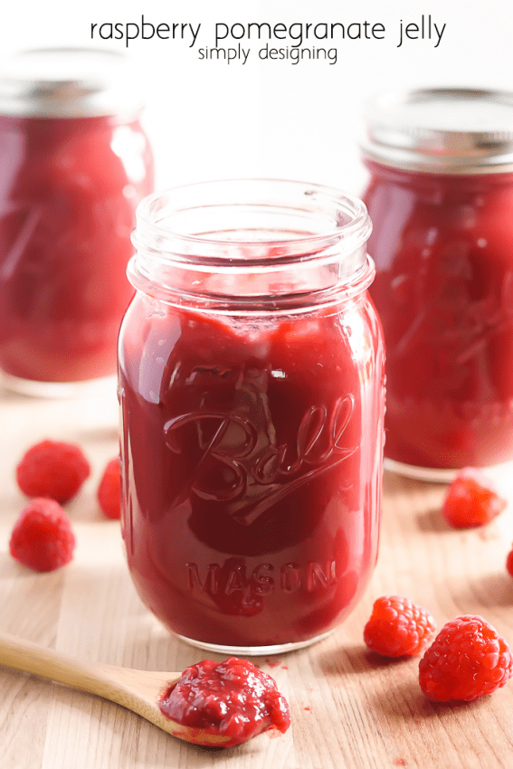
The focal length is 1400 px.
The glass jar neck has a depth from the camera of 0.40 m.
The fresh raspberry at pixel (x=398, y=627) has a depth from the camera of 0.42 m.
The spot at pixel (x=181, y=210) has a depth from the camera of 0.44 m.
The embossed ball logo has a depth from the camera of 0.40 m.
The glass jar at pixel (x=250, y=412) has a depth from the camera of 0.39 m.
